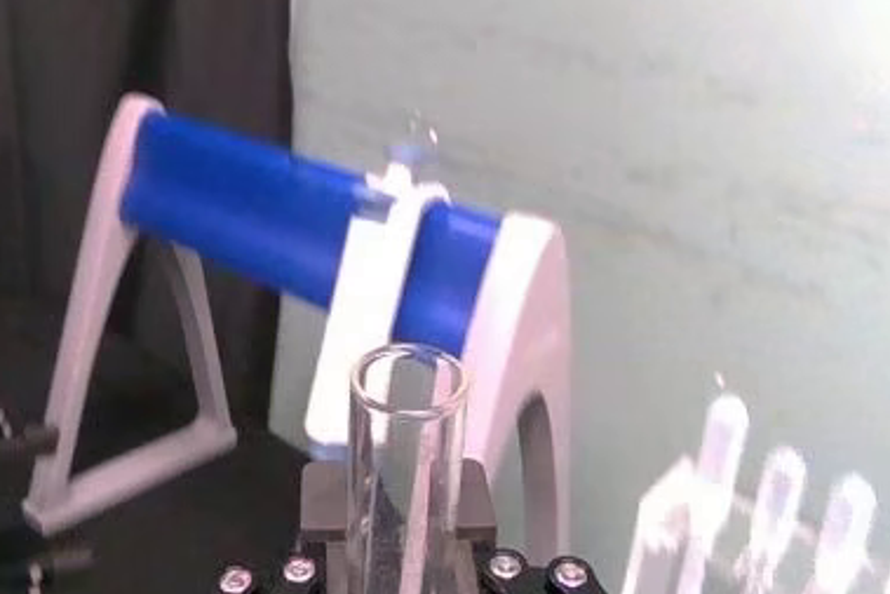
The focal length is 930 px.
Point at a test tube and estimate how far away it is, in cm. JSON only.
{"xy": [407, 383], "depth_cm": 13.8}
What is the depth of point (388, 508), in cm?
13.3
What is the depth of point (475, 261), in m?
0.41
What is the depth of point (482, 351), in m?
0.40
